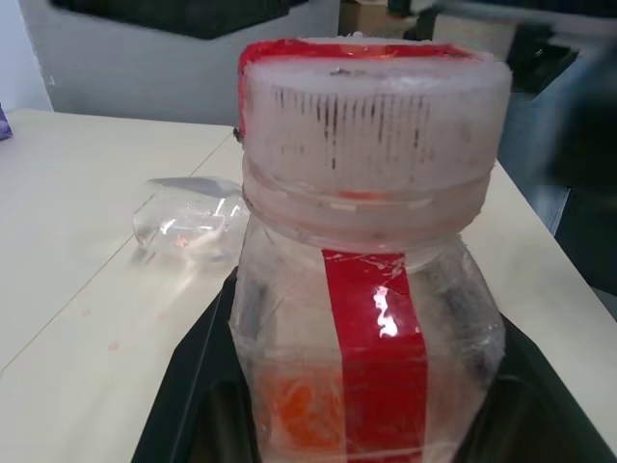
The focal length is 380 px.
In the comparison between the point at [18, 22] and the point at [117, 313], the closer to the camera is the point at [117, 313].
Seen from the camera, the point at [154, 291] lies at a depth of 29.0cm.
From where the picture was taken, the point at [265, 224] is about 6.4cm away.
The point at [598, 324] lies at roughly 27.6cm from the camera.
